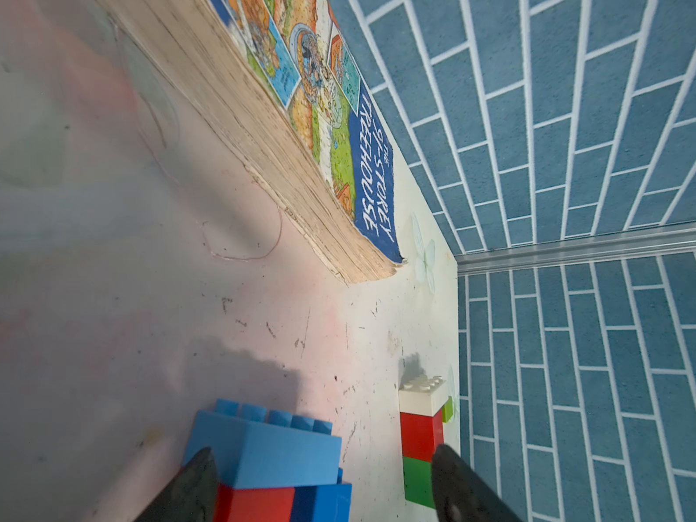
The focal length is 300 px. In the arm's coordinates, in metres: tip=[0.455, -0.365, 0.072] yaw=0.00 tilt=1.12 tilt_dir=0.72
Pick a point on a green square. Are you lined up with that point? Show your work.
Green square: at (417, 469)
Going straight down, the gripper lands at: (271, 437)
Error right in the picture ≈ 0.206 m
Error up in the picture ≈ -0.078 m
Picture right, in the arm's axes = (cos(yaw), sin(yaw)) = (cos(0.00), sin(0.00)) = (1.000, 0.000)
Picture up, in the arm's axes = (-sin(yaw), cos(yaw)) = (0.000, 1.000)
Move = error right × picture right + error up × picture up = 0.206 × (1.000, 0.000) + (-0.078) × (0.000, 1.000) = (0.206, -0.078) m
Goal = tip + move = (0.455, -0.365) + (0.206, -0.078) = (0.661, -0.443) m
Distance to move = √(0.206² + (-0.078)²) = 0.220 m
Lined up (within 0.02 m)? 0.220 ≥ 0.02, so no
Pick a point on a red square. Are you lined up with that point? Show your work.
Red square: at (422, 436)
Going straight down, the gripper lands at: (271, 437)
Error right in the picture ≈ 0.206 m
Error up in the picture ≈ -0.051 m
Picture right, in the arm's axes = (cos(yaw), sin(yaw)) = (cos(0.00), sin(0.00)) = (1.000, 0.000)
Picture up, in the arm's axes = (-sin(yaw), cos(yaw)) = (0.000, 1.000)
Move = error right × picture right + error up × picture up = 0.206 × (1.000, 0.000) + (-0.051) × (0.000, 1.000) = (0.206, -0.051) m
Goal = tip + move = (0.455, -0.365) + (0.206, -0.051) = (0.661, -0.416) m
Distance to move = √(0.206² + (-0.051)²) = 0.212 m
Lined up (within 0.02 m)? 0.212 ≥ 0.02, so no
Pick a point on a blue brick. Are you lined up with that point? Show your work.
Blue brick: at (554, 26)
Going straight down, the gripper lands at: (271, 437)
Error right in the picture ≈ 0.212 m
Error up in the picture ≈ 0.286 m
Picture right, in the arm's axes = (cos(yaw), sin(yaw)) = (cos(0.00), sin(0.00)) = (1.000, 0.000)
Picture up, in the arm's axes = (-sin(yaw), cos(yaw)) = (0.000, 1.000)
Move = error right × picture right + error up × picture up = 0.212 × (1.000, 0.000) + 0.286 × (0.000, 1.000) = (0.212, 0.286) m
Goal = tip + move = (0.455, -0.365) + (0.212, 0.286) = (0.667, -0.079) m
Distance to move = √(0.212² + 0.286²) = 0.356 m
Lined up (within 0.02 m)? 0.356 ≥ 0.02, so no
